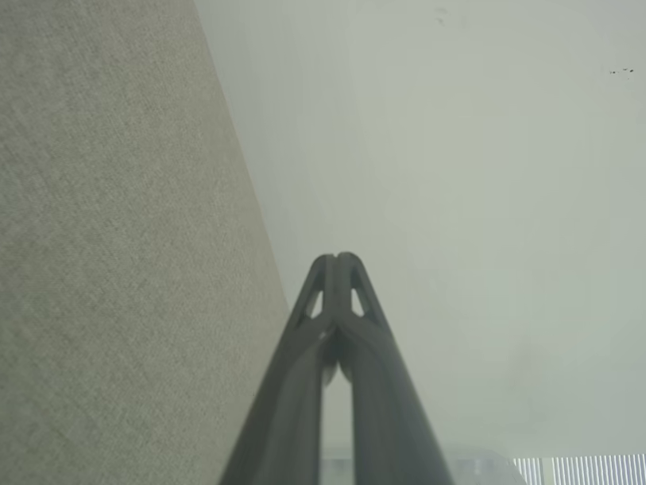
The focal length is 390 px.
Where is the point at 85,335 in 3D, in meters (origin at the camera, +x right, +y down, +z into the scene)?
(-0.105, 0.041, 0.180)

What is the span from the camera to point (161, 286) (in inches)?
9.38

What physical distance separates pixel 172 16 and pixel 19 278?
213 millimetres

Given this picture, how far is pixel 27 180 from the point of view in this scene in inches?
6.31

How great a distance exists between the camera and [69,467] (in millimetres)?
169

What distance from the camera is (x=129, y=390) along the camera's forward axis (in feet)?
0.67

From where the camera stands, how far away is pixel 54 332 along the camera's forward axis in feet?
0.54

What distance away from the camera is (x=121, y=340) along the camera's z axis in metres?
0.20

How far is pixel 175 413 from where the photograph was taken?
23.6 centimetres

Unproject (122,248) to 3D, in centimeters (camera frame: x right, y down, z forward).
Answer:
(-10.3, 0.3, 21.0)

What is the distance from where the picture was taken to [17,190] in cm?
15.5

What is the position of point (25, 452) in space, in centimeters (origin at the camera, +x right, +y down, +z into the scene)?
(-11.2, 7.9, 15.2)

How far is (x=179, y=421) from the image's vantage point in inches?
9.37
